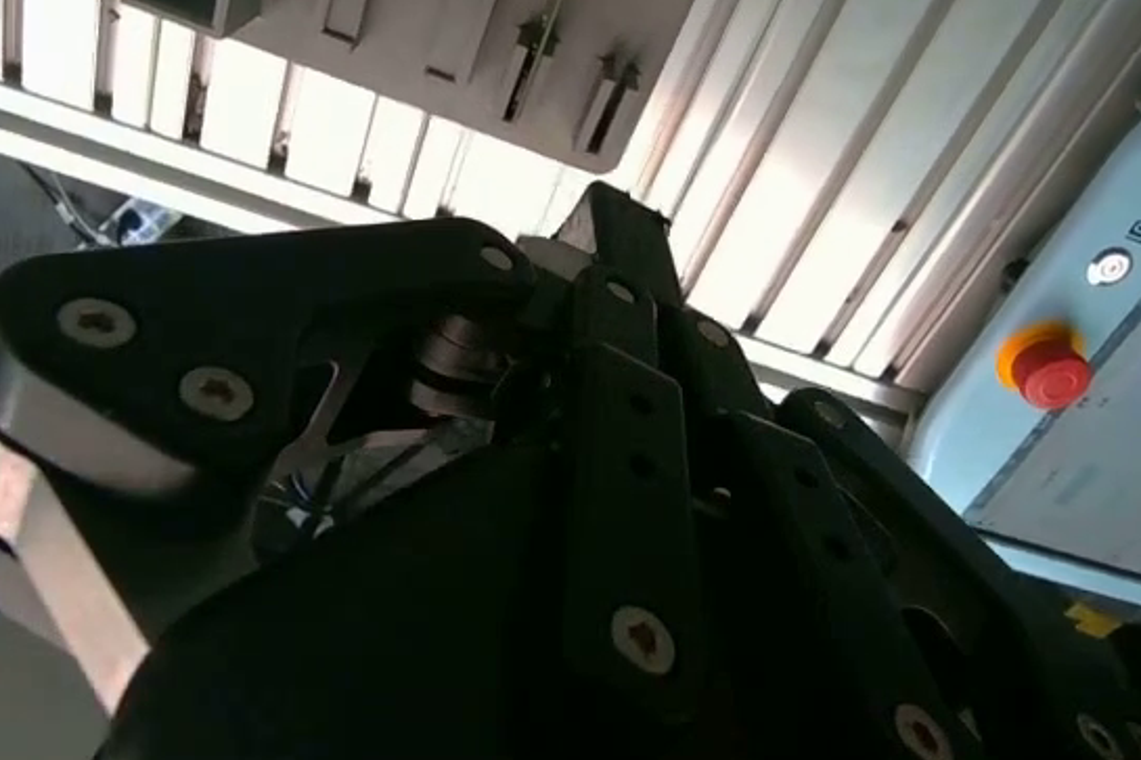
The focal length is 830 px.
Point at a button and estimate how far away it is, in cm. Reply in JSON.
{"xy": [1049, 371], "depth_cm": 34.5}
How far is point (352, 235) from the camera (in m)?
0.104
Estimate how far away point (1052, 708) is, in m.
0.084
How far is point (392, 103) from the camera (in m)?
0.362
